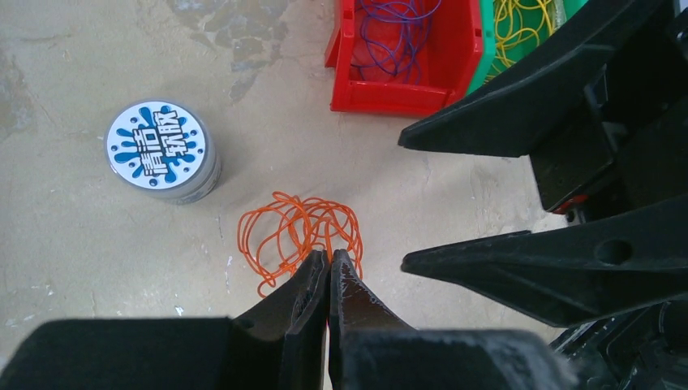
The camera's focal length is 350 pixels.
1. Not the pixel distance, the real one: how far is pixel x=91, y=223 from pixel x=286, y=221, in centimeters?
Approximately 15.2 cm
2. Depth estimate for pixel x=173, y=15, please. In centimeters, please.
Approximately 30.3 cm
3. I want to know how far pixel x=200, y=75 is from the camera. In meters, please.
Approximately 0.304 m
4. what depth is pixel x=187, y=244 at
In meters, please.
Approximately 0.287 m
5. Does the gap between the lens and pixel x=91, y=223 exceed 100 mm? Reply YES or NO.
YES
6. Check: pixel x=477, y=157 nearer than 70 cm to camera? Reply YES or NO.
YES
